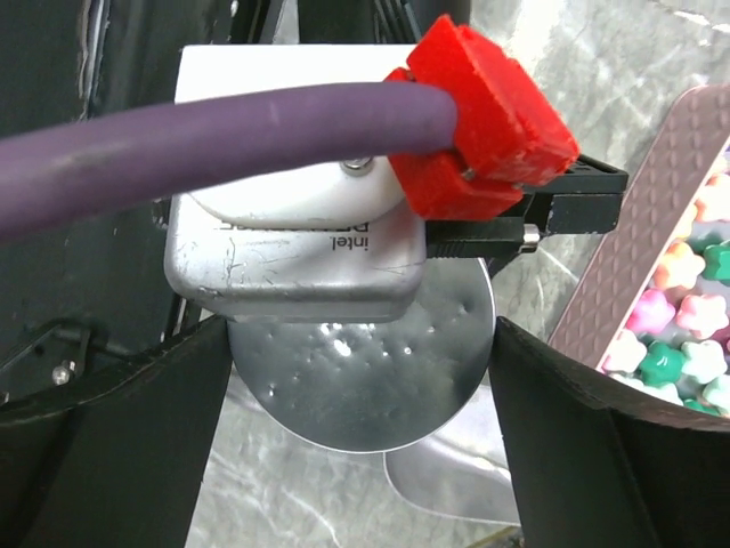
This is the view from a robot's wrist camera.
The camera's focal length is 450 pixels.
What is the depth value of the point at (40, 417)?
Depth: 6.7 cm.

Which is at a greater distance from the camera, the point at (326, 345) or the point seen at (622, 240)?
The point seen at (622, 240) is the farther one.

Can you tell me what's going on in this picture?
A robot gripper with a camera and a thick purple cable in view is over a grey marbled surface, with a round, shiny grey object between its dark fingers and a pinkish container of colourful little pieces off to the right.

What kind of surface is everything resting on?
A grey marble-patterned surface

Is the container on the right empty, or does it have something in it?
It has many small, colourful, rounded pieces in it.

